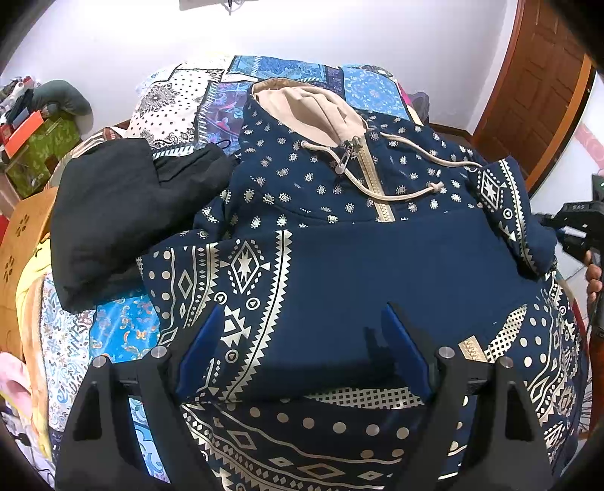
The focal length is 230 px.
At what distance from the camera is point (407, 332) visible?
82mm

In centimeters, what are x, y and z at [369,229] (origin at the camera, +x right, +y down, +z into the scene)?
(6.3, -1.3, 21.3)

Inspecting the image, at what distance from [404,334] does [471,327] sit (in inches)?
3.65

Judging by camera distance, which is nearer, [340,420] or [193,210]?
[340,420]

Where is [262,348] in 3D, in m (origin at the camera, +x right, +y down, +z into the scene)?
(-0.029, 0.077, 0.157)

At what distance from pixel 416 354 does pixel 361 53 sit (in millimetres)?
1548

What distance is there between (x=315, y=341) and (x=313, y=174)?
17.3cm

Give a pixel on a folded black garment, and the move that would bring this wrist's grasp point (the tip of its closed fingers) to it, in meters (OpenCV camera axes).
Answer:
(121, 212), offset (-0.173, -0.065, 0.040)

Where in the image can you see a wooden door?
(544, 83)

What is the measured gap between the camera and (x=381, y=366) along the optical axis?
0.134 metres

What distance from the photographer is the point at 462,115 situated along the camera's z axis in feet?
4.870

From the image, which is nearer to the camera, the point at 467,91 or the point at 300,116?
the point at 300,116

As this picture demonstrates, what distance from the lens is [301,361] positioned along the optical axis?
148 mm

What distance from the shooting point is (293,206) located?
8.76 inches

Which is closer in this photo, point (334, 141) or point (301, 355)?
point (301, 355)

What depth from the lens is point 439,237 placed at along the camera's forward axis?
195 millimetres

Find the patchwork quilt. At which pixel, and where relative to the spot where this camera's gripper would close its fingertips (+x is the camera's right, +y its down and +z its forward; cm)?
[125,325], offset (-20.3, 5.9, 6.4)

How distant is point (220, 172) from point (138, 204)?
0.280 ft

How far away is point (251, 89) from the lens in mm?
331

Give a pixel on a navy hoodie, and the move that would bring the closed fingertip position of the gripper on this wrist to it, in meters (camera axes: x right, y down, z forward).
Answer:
[340, 246], offset (0.034, -0.033, 0.075)

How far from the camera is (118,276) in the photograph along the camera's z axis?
0.191 metres
